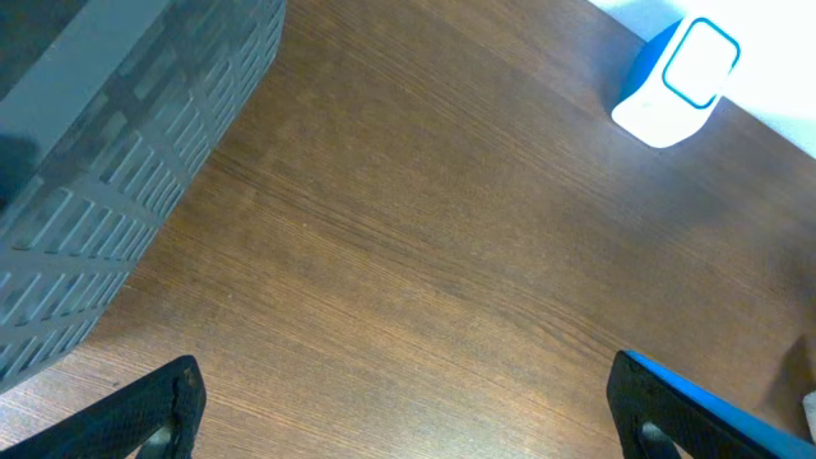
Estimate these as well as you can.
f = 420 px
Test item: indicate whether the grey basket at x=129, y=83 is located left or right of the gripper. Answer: Left
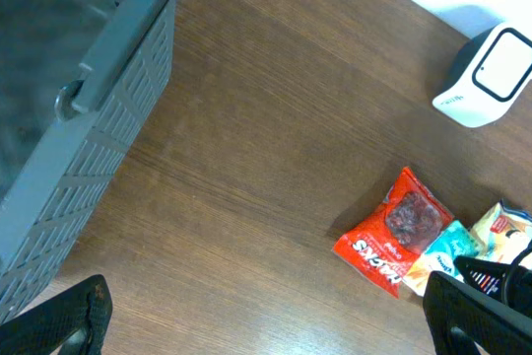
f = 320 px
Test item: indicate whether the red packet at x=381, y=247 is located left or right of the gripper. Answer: Right
